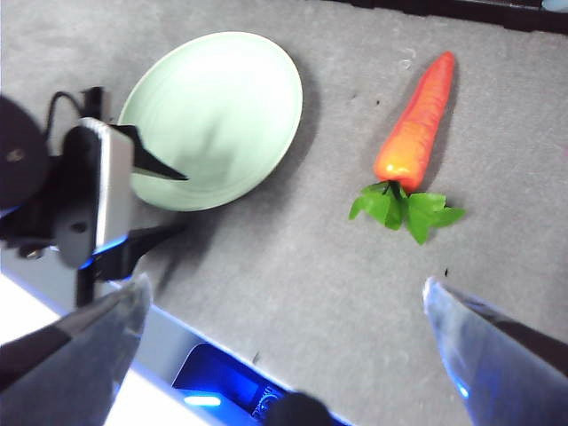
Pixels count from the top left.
To reach the carrot at pixel (403, 157), the hand has to go right.
To reach the plate at pixel (214, 110), the hand has to go left.
The axial distance from the jaws to the plate at pixel (214, 110) is 317 millimetres.
The axial distance from the jaws to the carrot at pixel (403, 157) is 187 millimetres.
